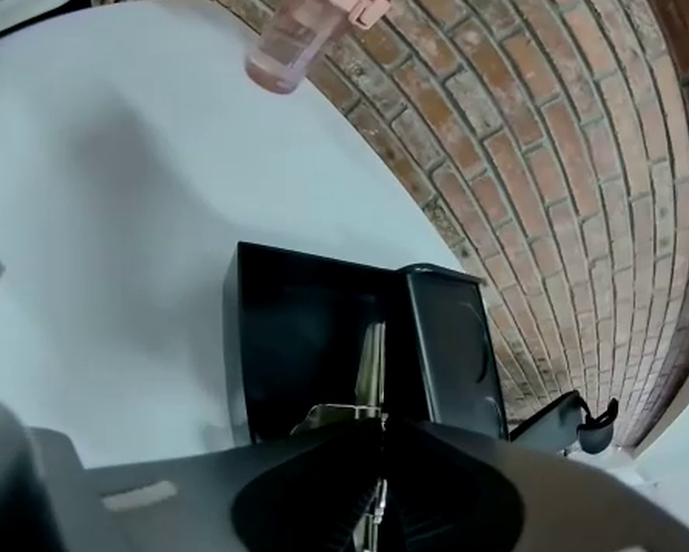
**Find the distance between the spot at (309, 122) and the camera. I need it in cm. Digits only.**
28.3

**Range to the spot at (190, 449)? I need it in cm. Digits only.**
11.0

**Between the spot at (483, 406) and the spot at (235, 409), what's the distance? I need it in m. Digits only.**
0.221

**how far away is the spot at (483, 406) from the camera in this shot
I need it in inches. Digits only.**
7.2

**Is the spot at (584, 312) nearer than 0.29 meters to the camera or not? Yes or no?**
No.

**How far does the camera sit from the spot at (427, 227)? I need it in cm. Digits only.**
39.9

